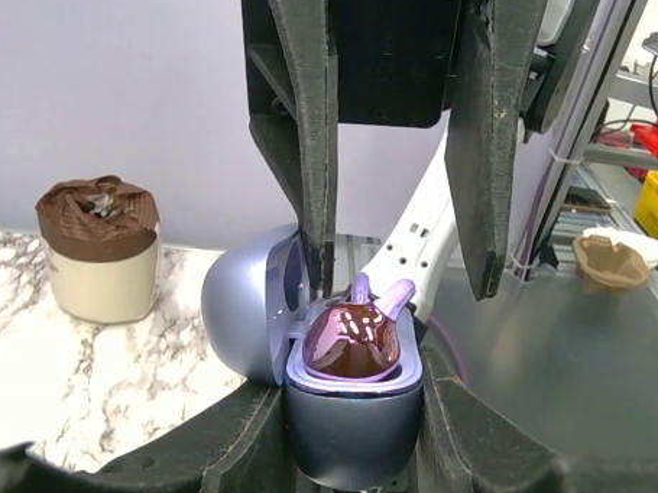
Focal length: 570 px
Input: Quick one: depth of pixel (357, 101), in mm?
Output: 183 mm
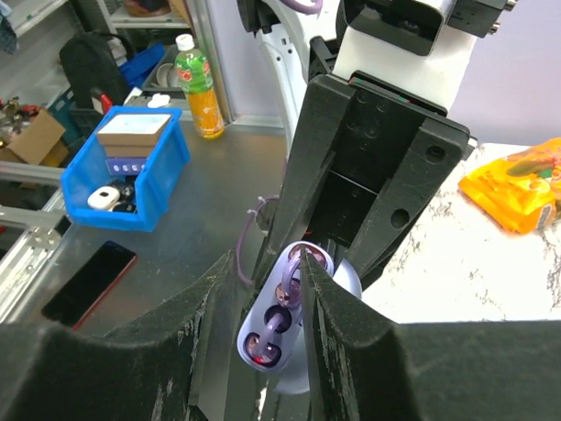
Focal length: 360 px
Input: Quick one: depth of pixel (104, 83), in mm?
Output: 1936 mm
